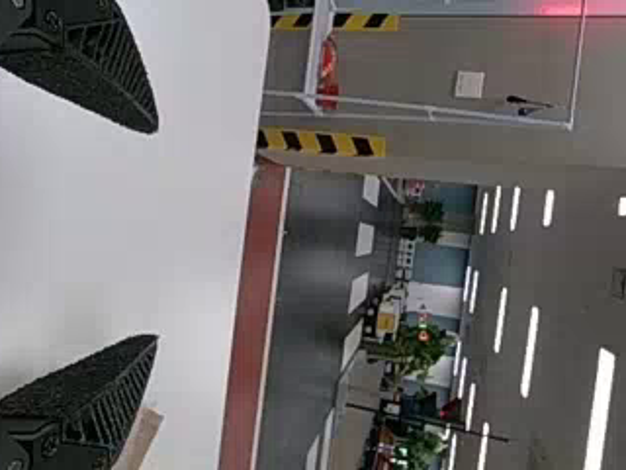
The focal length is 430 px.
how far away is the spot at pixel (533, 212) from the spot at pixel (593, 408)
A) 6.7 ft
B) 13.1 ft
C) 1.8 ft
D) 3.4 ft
B
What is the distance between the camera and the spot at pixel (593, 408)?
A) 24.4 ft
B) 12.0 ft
B
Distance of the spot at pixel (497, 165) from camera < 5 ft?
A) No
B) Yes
A
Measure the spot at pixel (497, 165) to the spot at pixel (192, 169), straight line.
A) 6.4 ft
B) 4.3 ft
A
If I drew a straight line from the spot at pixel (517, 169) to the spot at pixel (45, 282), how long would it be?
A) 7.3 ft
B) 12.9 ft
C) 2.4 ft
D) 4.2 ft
A
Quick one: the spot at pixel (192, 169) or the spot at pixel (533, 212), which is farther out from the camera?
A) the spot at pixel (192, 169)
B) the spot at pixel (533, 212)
B
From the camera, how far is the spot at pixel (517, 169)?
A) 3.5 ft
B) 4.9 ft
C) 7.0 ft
C
